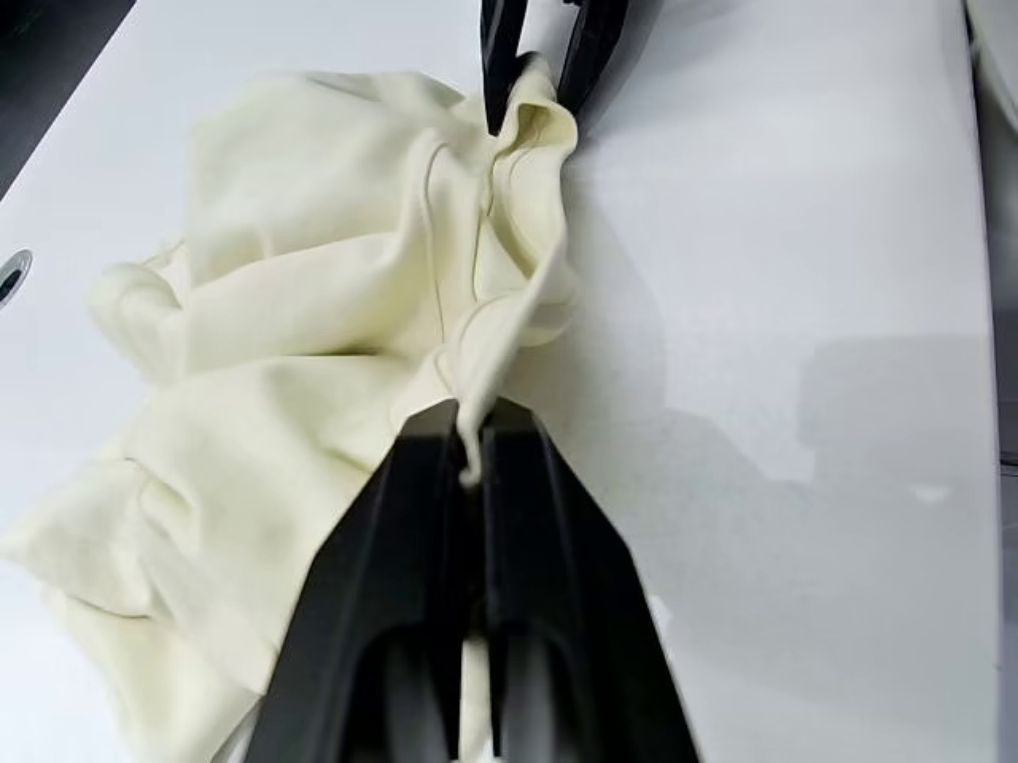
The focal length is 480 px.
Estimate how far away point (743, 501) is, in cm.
12.4
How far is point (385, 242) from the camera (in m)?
0.131
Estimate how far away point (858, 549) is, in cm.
11.1
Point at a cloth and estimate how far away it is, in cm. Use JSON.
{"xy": [366, 266], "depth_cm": 13.0}
